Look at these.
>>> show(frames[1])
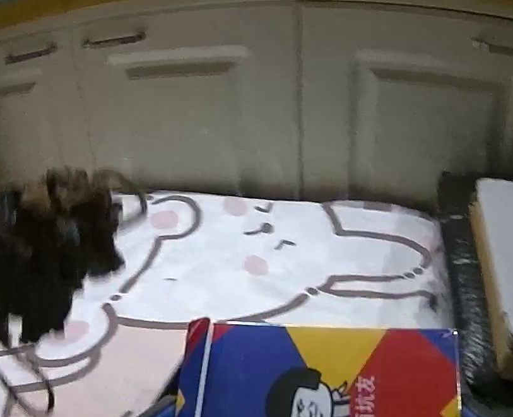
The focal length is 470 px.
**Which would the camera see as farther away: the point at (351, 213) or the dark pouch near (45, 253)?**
the point at (351, 213)

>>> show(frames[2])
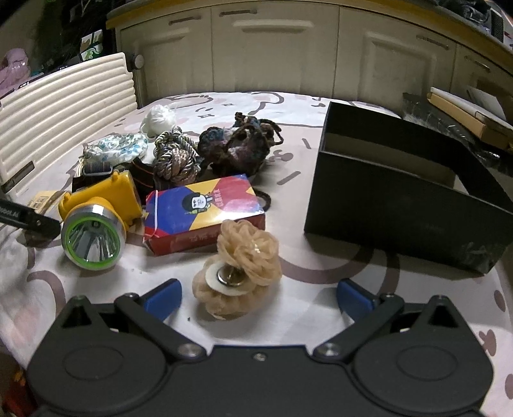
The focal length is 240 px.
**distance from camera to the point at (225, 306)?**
5.0 inches

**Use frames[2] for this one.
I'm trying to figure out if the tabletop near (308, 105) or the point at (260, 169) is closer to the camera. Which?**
the point at (260, 169)

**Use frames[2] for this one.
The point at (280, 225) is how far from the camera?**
7.7 inches

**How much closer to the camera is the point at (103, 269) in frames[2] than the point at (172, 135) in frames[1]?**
21.8 inches

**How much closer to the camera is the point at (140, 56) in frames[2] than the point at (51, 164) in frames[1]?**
10.2 inches

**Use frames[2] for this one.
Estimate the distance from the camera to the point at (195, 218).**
6.8 inches

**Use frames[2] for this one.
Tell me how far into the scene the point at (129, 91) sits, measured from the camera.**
21.6 inches

